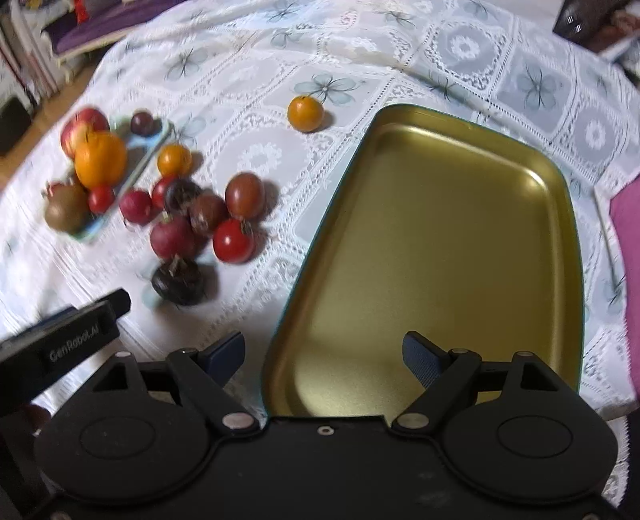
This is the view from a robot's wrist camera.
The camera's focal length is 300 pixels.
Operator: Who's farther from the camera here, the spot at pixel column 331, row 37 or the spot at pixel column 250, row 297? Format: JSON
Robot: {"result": "spot at pixel column 331, row 37"}
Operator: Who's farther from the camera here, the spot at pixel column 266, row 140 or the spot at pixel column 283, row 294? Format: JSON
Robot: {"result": "spot at pixel column 266, row 140"}
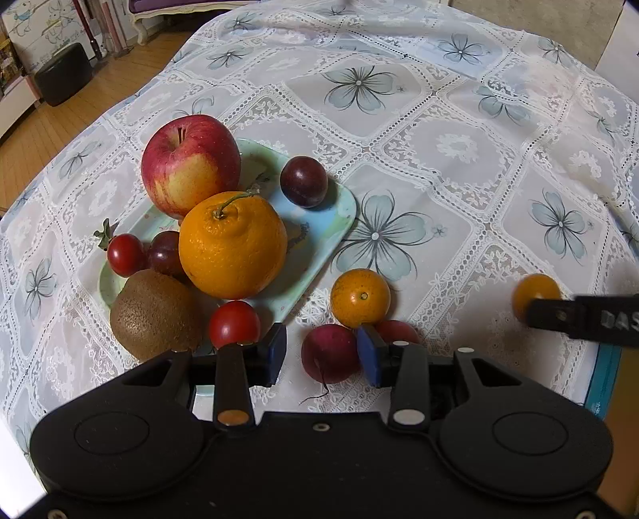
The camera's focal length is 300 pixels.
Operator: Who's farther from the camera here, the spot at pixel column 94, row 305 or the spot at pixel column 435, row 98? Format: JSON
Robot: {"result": "spot at pixel column 435, row 98"}
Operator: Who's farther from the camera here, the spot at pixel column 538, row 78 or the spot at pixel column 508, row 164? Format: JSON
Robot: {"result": "spot at pixel column 538, row 78"}
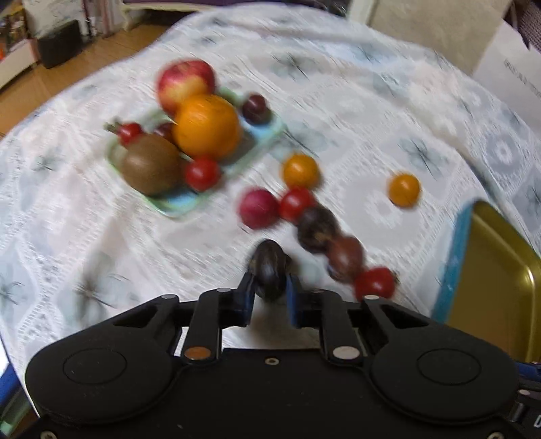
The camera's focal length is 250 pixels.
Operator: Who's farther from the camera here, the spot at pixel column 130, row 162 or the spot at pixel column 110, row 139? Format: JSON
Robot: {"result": "spot at pixel column 110, row 139"}
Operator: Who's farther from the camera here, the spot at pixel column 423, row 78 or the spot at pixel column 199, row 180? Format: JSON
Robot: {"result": "spot at pixel column 423, row 78"}
